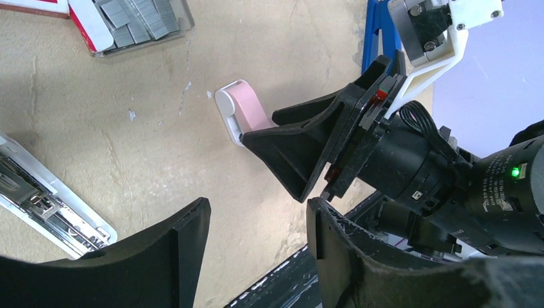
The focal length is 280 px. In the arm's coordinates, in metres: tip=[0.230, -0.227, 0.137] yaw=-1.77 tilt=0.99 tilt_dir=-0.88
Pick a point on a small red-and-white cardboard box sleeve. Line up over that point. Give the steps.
Small red-and-white cardboard box sleeve: pixel (87, 19)
Going straight down, the gripper lands at: (165, 171)
Offset right in the image ~ -0.054 m
Offset up in the image ~ 0.106 m
Image right, in the arm's axes = (cos(yaw), sin(yaw)) = (cos(-1.77), sin(-1.77)) = (-0.198, -0.980)
Image up, in the arm's axes = (-sin(yaw), cos(yaw)) = (0.980, -0.198)
Move = offset right * image right + offset up * image up = -0.054 * (-0.198, -0.980) + 0.106 * (0.980, -0.198) = (0.115, 0.032) m
Goal = tip + move = (0.230, -0.227) + (0.115, 0.032) = (0.345, -0.195) m
Distance to move = sqrt(0.115**2 + 0.032**2) = 0.119 m
Lined up to begin with (within 0.02 m)? 0.119 >= 0.02, so no
